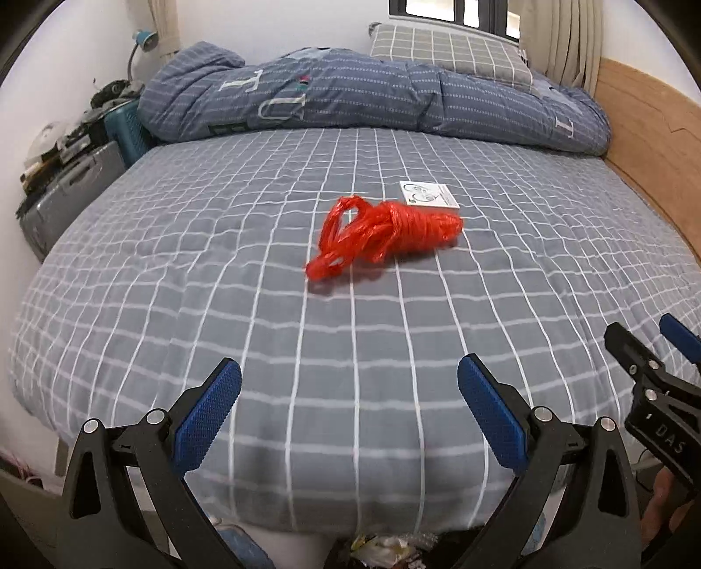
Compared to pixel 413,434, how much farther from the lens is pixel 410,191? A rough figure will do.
Estimated 0.16m.
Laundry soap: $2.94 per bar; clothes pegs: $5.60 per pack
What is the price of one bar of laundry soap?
$2.94
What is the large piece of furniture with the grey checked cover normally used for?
Sleeping
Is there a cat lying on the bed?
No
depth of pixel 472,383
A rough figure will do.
0.10m or so.
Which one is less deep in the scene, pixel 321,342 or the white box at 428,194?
That's pixel 321,342.
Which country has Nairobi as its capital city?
Kenya
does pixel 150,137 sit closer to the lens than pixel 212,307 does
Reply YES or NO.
NO
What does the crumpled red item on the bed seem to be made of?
Thin plastic
